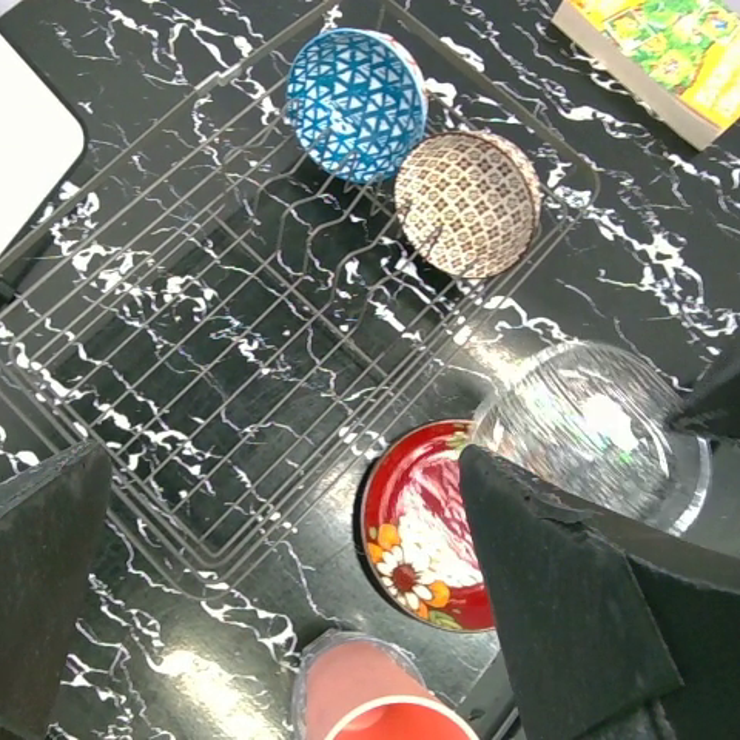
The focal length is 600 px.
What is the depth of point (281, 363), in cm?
49.7
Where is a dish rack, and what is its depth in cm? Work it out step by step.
Location: (225, 315)
Endpoints: (155, 124), (418, 422)
Span in the image = sqrt((418 - 155)^2 + (422 - 124)^2) = 397 px
Real span ≈ 35.2 cm
Distance = focal length * real span / span in the image = 600 * 35.2 / 397 = 53.2 cm
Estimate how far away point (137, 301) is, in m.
0.50
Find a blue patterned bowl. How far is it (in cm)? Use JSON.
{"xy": [356, 100], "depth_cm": 45.7}
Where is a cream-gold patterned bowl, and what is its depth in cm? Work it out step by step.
Location: (469, 196)
Endpoints: (467, 133), (467, 276)
Span in the image = 276 - 133 = 143 px
Real span ≈ 11.3 cm
Distance = focal length * real span / span in the image = 600 * 11.3 / 143 = 47.4 cm
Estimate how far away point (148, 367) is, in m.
0.49
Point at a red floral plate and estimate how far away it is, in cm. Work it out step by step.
Location: (421, 558)
Endpoints: (410, 433), (434, 625)
Span in the image = sqrt((434 - 410)^2 + (625 - 433)^2) = 193 px
Real span ≈ 14.3 cm
Distance = focal length * real span / span in the image = 600 * 14.3 / 193 = 44.5 cm
